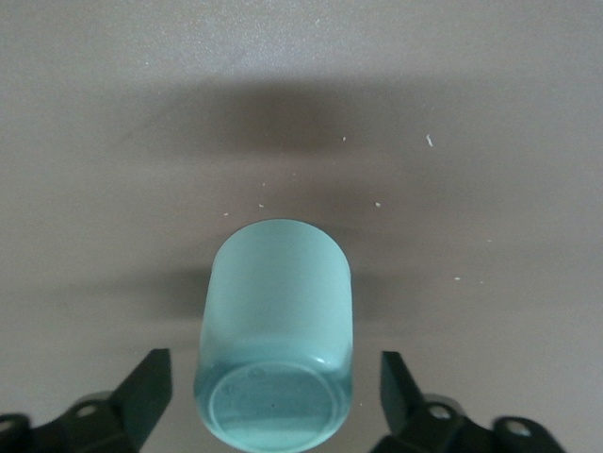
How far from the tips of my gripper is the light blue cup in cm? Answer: 4.6
